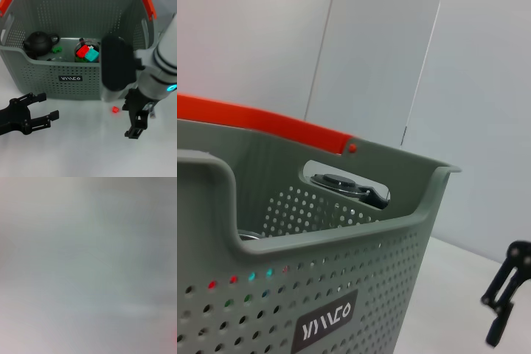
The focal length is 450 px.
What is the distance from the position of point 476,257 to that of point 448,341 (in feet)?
1.30

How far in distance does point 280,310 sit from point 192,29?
353 millimetres

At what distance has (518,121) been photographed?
87.6 cm

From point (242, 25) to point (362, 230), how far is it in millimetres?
364

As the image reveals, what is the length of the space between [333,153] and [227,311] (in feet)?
0.97

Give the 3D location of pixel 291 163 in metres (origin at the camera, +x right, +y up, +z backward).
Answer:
(-0.070, 0.015, -0.493)

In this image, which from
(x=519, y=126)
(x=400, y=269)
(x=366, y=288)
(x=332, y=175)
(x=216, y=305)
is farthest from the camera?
(x=519, y=126)

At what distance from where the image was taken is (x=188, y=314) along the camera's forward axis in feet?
0.56

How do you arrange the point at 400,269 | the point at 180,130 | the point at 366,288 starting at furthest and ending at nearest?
the point at 180,130, the point at 400,269, the point at 366,288

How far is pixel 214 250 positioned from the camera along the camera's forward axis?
0.556ft

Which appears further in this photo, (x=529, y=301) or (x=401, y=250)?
(x=529, y=301)

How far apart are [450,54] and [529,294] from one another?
19.30 inches

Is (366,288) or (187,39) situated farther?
(187,39)

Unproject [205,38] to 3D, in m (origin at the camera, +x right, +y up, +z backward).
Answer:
(-0.158, 0.147, -0.479)

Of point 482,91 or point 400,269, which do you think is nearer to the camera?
point 400,269

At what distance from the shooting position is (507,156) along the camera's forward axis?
88.6 centimetres

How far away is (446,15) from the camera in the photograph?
0.94 metres

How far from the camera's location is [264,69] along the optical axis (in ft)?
1.86

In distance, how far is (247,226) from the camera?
1.672 ft

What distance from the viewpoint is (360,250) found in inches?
10.39

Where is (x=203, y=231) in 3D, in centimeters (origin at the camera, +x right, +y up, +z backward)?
(-5.4, -2.0, -16.2)

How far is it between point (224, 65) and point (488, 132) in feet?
1.87

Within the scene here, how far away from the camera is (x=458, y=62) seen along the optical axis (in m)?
0.93
